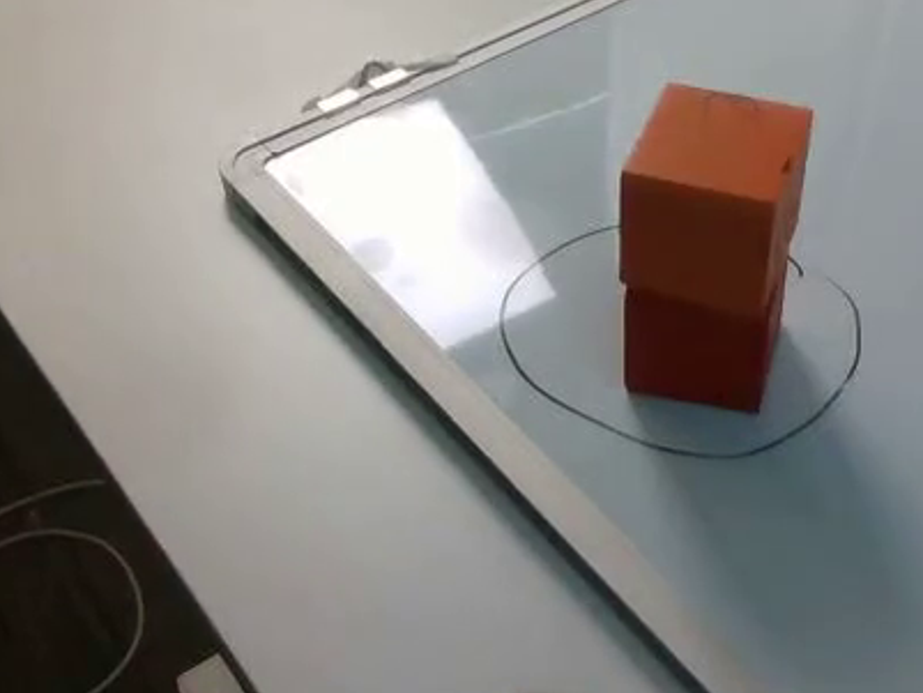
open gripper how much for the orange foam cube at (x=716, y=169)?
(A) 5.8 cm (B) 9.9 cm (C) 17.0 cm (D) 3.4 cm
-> (A)
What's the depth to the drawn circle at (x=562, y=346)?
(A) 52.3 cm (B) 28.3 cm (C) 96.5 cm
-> (A)
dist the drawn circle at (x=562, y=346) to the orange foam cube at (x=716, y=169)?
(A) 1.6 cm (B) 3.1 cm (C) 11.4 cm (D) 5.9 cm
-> (C)
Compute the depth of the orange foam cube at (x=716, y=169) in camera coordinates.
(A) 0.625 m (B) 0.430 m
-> (B)
